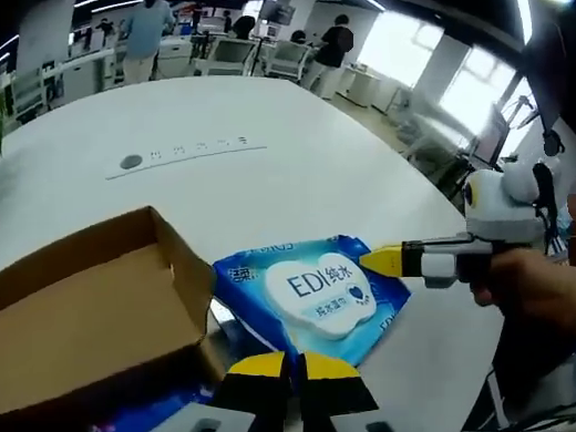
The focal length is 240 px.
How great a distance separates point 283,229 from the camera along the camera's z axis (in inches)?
11.83

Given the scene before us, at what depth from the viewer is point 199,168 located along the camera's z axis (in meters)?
0.345

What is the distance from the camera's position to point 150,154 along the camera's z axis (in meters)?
0.344

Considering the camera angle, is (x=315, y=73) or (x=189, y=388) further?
(x=315, y=73)

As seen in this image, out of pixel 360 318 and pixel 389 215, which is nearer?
pixel 360 318

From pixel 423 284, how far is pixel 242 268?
0.289m

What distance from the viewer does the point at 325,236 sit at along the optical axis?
0.311m

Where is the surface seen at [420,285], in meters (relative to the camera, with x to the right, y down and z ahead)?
(0.198, 0.099, 0.297)

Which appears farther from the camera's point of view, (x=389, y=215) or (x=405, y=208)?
(x=405, y=208)

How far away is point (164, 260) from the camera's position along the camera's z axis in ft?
0.595

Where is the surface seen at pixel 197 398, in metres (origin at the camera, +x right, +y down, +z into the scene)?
(-0.063, 0.118, 0.112)

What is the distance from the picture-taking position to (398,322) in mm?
243

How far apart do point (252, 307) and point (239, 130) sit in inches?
16.76

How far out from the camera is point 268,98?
0.686 m

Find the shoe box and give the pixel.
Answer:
(85, 310)

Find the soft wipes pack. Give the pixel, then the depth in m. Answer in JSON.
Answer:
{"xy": [318, 294], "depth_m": 0.156}

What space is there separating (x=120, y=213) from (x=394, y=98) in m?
4.781

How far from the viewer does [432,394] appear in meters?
0.176

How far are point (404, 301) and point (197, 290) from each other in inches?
7.64
